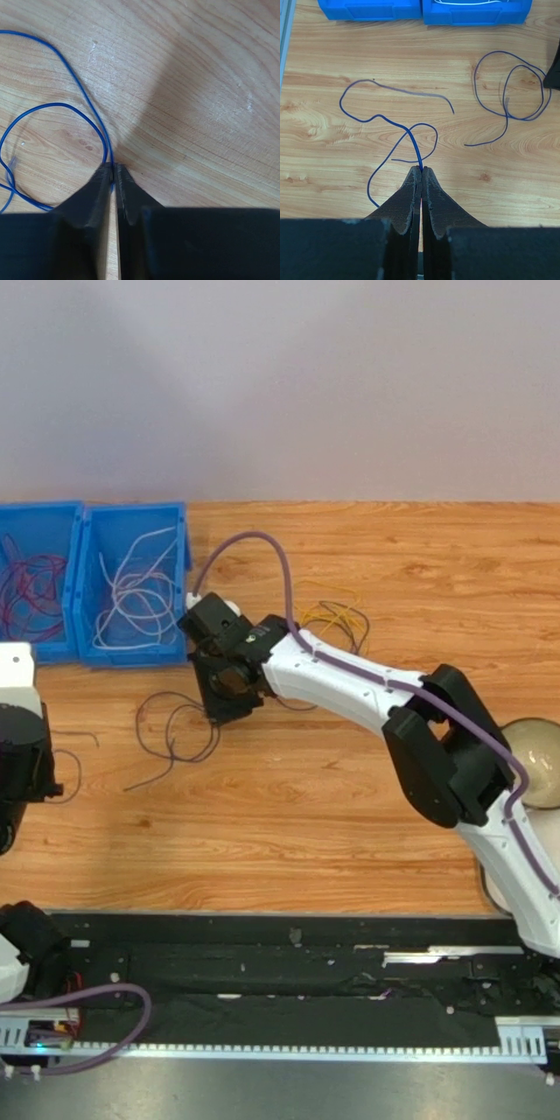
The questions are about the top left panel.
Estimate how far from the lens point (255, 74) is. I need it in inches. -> 4.9 in
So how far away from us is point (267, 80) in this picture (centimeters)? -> 12.5 cm
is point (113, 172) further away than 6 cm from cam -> Yes
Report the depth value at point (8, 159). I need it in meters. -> 0.164 m
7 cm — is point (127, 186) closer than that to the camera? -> No
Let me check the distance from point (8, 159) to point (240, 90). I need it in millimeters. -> 148 mm
